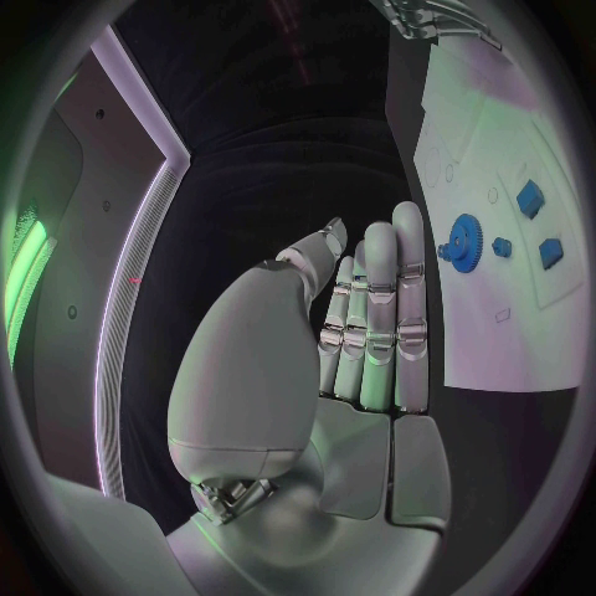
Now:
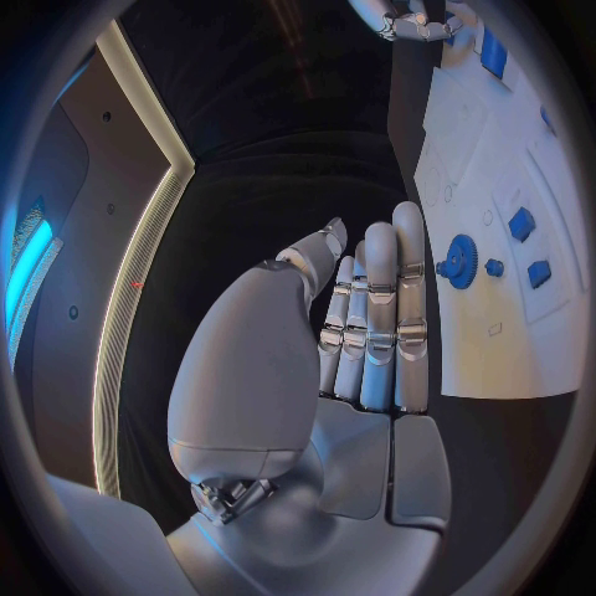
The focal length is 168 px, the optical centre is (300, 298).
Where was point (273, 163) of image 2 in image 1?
[269, 151]
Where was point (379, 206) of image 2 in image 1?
[377, 193]
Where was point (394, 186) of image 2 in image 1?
[393, 172]
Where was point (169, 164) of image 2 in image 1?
[164, 158]
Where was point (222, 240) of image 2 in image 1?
[219, 231]
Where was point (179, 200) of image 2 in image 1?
[175, 194]
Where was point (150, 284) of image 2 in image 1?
[148, 280]
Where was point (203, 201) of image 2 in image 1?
[199, 193]
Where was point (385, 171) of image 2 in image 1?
[384, 157]
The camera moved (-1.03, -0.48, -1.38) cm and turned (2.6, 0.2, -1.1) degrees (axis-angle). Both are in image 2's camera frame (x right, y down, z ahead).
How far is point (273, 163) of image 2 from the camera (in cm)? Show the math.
Same point in image 1: (269, 151)
Lens distortion: too large to triangulate
Depth by eye ≈ 92.5 cm
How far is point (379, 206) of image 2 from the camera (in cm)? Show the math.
Same point in image 1: (377, 193)
Lens distortion: too large to triangulate
Depth by eye ≈ 67.8 cm
